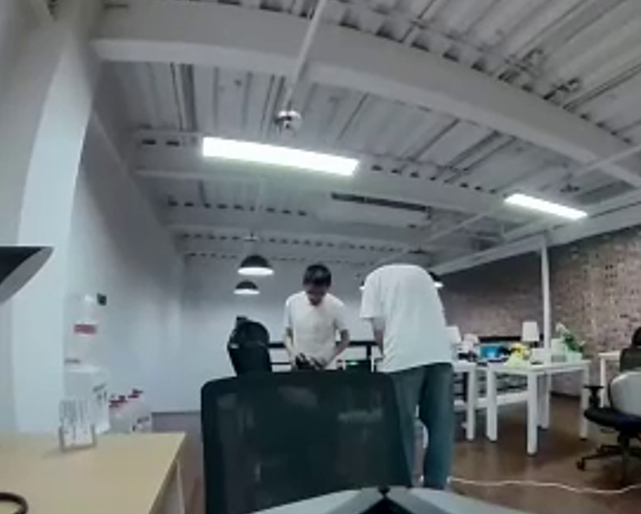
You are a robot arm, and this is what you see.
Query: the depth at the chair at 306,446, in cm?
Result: Roughly 76.5 cm from the viewpoint.
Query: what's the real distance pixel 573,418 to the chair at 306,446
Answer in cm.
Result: 394.3 cm
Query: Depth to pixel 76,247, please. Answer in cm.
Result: Maybe 242.8 cm.
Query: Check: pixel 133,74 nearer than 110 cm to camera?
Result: Nope.
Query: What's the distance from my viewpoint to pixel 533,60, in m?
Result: About 2.205 m.
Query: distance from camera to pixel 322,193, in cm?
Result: I'd estimate 441.4 cm.
